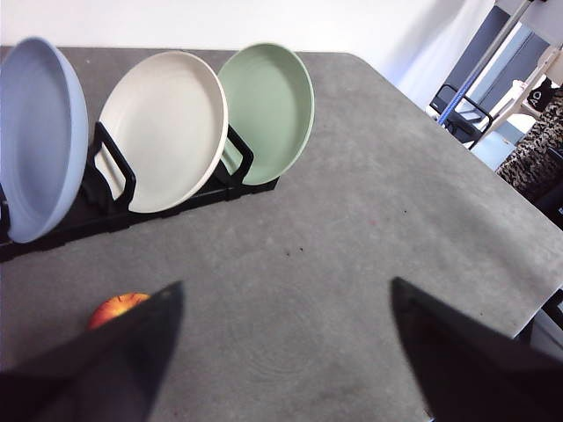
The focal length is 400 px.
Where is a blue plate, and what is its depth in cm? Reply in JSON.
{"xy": [35, 132], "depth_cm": 43.2}
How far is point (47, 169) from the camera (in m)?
0.411
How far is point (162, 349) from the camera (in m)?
0.112
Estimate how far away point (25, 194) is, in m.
0.430
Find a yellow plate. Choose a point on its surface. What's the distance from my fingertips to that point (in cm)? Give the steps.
Where the fingertips would meet: pixel (287, 292), depth ≈ 13.3 cm
Yellow plate: pixel (163, 131), depth ≈ 50.4 cm
Ahead = object depth − fingertip depth = 50.4 − 13.3 = 37.1 cm
Right of the fingertips ≈ -15.7 cm
Down from the fingertips ≈ -12.8 cm
Total distance = √(ahead² + right² + down²) = √(37.1² + (-15.7)² + (-12.8)²) = 42.3 cm
